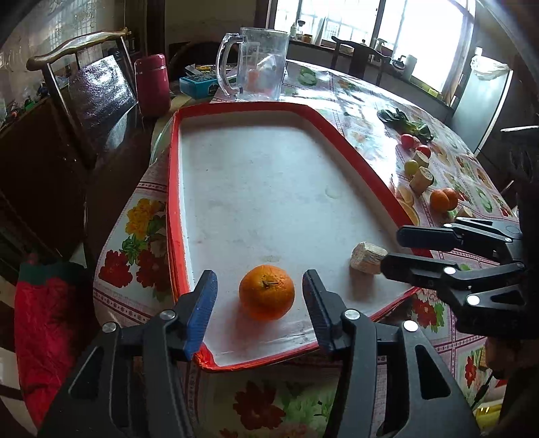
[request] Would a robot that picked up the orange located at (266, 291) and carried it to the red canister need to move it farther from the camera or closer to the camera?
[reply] farther
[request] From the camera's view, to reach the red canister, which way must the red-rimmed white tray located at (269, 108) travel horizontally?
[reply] left
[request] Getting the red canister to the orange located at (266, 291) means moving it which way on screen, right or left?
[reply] right
